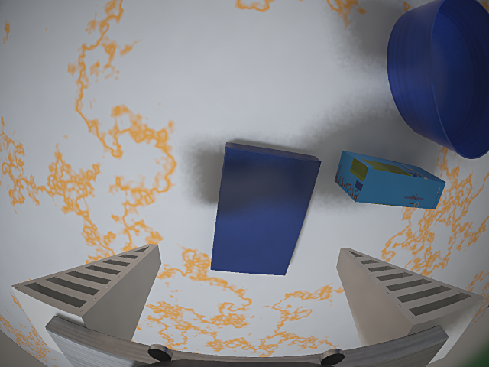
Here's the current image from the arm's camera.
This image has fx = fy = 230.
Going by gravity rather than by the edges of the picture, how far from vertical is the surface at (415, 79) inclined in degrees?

4 deg

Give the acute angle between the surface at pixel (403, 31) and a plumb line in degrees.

4 deg

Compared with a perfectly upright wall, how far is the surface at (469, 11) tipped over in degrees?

4 deg

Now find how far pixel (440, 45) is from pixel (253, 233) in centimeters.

18.8 centimetres

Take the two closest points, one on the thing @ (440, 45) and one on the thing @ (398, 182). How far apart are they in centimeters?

2.1 centimetres

